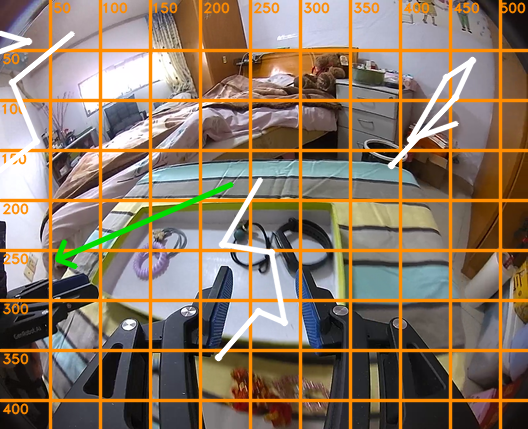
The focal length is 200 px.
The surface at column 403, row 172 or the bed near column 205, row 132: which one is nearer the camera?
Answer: surface at column 403, row 172
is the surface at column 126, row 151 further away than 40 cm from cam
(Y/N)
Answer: Y.
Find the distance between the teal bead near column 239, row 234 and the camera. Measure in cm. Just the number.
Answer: 23.5
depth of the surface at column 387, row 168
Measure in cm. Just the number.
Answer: 30.0
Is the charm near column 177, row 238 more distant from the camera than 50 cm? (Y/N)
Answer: N.
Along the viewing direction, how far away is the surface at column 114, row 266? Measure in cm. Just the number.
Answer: 22.2
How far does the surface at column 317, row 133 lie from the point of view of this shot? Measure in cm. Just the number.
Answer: 108.3
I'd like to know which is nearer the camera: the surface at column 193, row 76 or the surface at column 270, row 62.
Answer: surface at column 270, row 62
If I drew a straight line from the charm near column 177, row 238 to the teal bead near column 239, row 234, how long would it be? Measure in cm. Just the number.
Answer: 9.4
